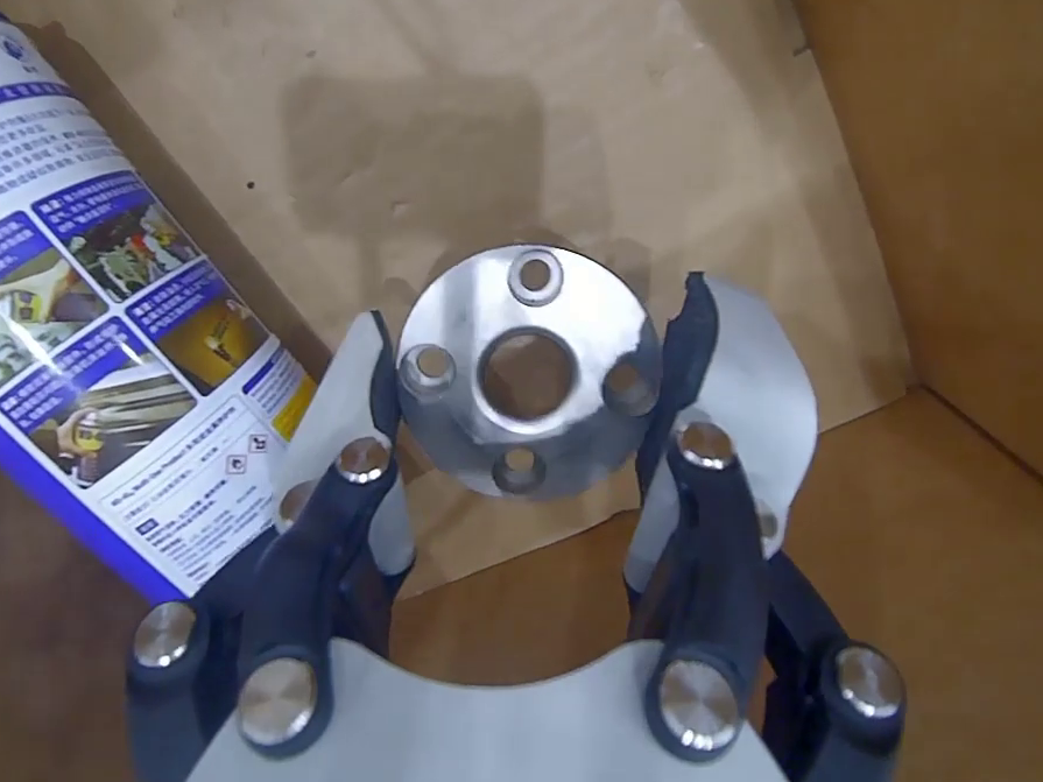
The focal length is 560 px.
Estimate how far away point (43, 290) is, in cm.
9.8
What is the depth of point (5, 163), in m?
0.096
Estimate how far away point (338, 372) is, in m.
0.100
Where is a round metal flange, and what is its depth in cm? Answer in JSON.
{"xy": [550, 441], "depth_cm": 11.0}
